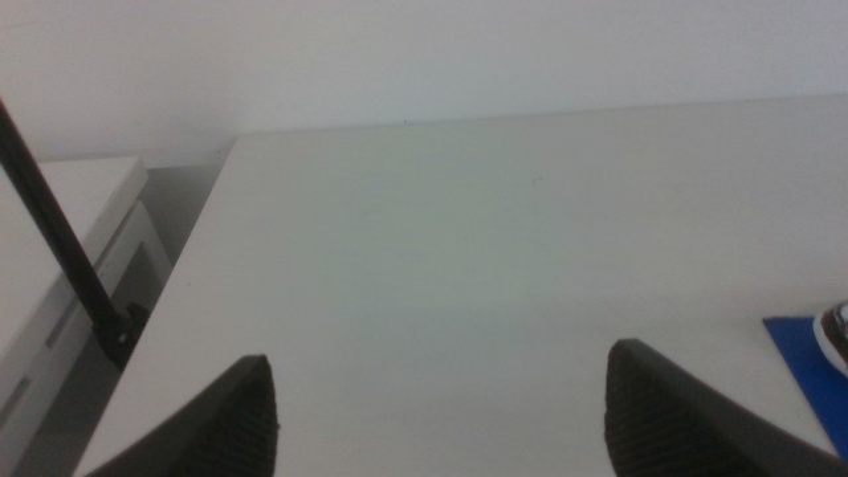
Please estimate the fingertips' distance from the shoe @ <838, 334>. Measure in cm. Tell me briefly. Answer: Around 30.2 centimetres, I'd say.
